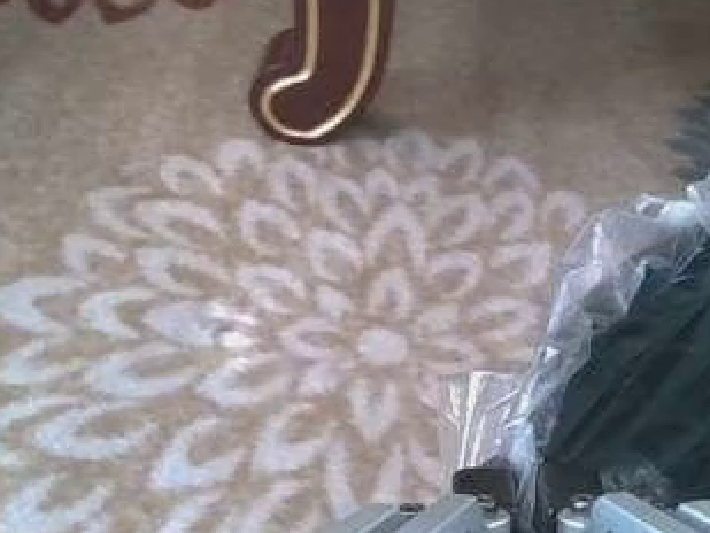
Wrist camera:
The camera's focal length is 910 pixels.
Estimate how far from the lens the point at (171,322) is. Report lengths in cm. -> about 56.0 centimetres
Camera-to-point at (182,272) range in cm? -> about 58.9 centimetres
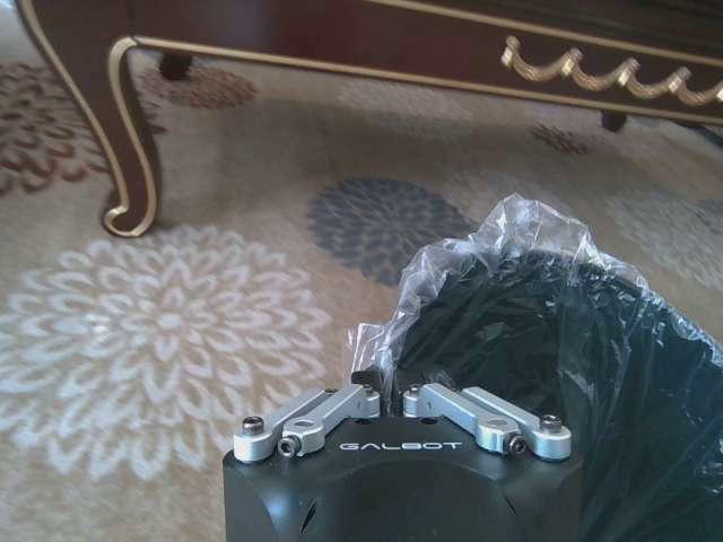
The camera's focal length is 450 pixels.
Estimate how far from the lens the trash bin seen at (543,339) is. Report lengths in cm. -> about 26.2 centimetres
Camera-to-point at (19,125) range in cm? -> about 89.5 centimetres
